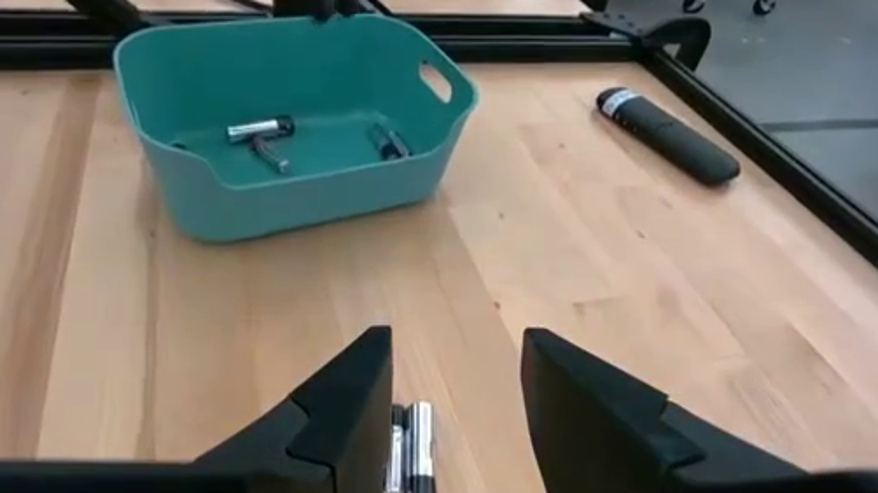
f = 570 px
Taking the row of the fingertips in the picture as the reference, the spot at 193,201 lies above it.
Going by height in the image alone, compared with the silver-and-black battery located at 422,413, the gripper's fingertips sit higher.
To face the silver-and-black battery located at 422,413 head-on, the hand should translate 4 mm left and 112 mm down.
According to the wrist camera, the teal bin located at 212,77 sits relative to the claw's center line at 29 mm up.
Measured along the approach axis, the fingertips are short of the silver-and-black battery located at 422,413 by 128 mm.
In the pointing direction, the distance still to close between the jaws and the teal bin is 327 mm.
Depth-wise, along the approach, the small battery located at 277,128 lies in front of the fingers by 333 mm.
